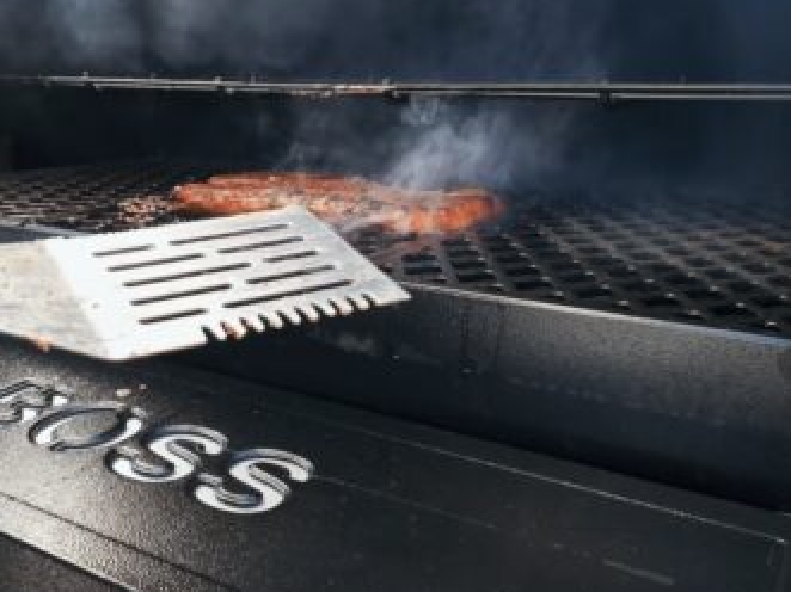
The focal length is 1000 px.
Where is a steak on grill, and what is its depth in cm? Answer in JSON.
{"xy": [340, 201], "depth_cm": 77.7}
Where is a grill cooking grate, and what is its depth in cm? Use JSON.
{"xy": [510, 249], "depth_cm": 65.4}
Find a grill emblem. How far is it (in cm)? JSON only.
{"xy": [89, 426], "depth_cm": 56.4}
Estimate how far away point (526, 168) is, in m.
0.896
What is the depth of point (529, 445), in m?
0.520
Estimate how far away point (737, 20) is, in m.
0.727
